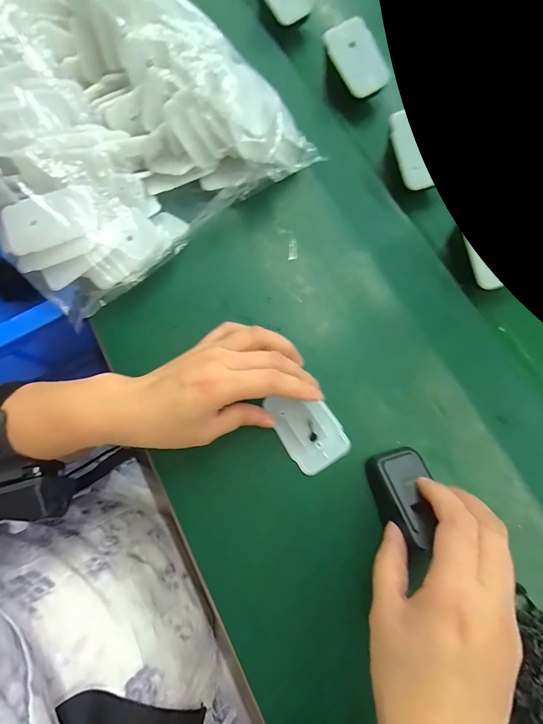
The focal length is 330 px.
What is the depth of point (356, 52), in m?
0.314
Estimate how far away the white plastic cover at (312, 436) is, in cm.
26.5
